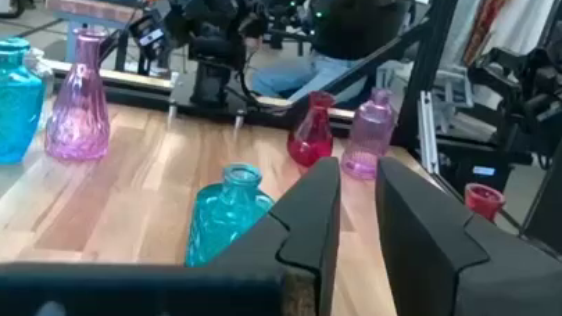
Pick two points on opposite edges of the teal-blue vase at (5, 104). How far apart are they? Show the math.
Actual size ≈ 13.1 cm
Edges: (5, 39), (5, 164)
Apparent size = 164 - 39 = 125 px
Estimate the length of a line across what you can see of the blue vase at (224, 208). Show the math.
Actual size ≈ 7.3 cm
Edges: (189, 241), (259, 178)
Apparent size = sqrt((259 - 189)^2 + (241 - 178)^2) = 94 px
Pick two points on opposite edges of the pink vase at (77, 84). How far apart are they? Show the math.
Actual size ≈ 14.8 cm
Edges: (77, 29), (77, 160)
Apparent size = 160 - 29 = 131 px
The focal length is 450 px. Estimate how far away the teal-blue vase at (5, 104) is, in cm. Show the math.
Distance = focal length * actual size / apparent size = 450 * 13.1 / 125 = 47.2 cm
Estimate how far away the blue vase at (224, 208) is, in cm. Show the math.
Distance = focal length * actual size / apparent size = 450 * 7.3 / 94 = 34.9 cm
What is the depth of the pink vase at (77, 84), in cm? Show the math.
Distance = focal length * actual size / apparent size = 450 * 14.8 / 131 = 50.8 cm
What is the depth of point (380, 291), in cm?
41.4
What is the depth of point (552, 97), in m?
0.795
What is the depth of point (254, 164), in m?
0.622
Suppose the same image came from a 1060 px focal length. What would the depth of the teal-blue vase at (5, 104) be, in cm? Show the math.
Distance = focal length * actual size / apparent size = 1060 * 13.1 / 125 = 111.1 cm
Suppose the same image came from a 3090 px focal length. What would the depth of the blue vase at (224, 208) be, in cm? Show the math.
Distance = focal length * actual size / apparent size = 3090 * 7.3 / 94 = 240.0 cm
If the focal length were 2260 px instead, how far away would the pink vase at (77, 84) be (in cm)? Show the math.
Distance = focal length * actual size / apparent size = 2260 * 14.8 / 131 = 255.3 cm
